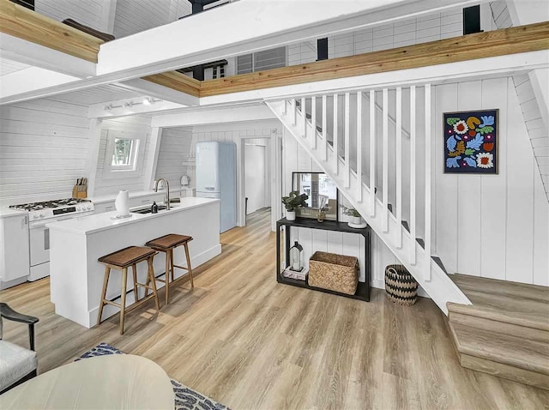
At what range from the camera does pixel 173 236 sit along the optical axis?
11.3 feet

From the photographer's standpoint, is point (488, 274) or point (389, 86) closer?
point (389, 86)

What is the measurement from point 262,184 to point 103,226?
6.40 metres

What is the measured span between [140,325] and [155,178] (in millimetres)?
3967

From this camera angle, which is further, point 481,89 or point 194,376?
point 481,89

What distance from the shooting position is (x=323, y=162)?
299 cm

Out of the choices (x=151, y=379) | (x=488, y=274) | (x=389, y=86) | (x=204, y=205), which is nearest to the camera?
(x=151, y=379)

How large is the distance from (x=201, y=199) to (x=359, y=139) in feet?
8.71

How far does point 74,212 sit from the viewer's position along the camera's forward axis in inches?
162

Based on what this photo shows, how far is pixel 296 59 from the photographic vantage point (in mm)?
3934

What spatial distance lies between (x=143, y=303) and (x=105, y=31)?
2.96 metres

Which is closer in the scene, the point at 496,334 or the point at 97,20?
the point at 496,334

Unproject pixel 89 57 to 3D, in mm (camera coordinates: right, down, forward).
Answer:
(-1265, -1013, 1995)

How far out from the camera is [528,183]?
2.71m

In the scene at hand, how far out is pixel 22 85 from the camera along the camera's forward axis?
255cm

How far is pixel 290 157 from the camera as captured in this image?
154 inches

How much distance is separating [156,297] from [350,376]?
191 centimetres

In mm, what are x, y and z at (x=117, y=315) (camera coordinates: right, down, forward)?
(-1557, 1091, 2885)

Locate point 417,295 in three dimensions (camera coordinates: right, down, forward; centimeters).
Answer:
(159, 100, 324)

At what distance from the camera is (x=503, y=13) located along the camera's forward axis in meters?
2.42

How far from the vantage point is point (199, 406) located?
1793 millimetres

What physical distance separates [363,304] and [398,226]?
98 cm

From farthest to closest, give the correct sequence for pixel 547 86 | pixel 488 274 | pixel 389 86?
pixel 488 274 → pixel 389 86 → pixel 547 86
